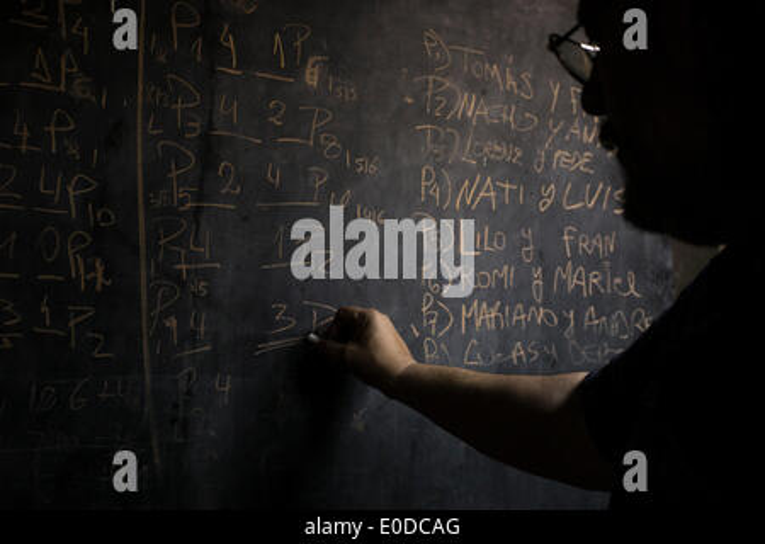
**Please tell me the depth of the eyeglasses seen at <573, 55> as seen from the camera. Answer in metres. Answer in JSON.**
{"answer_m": 0.575}

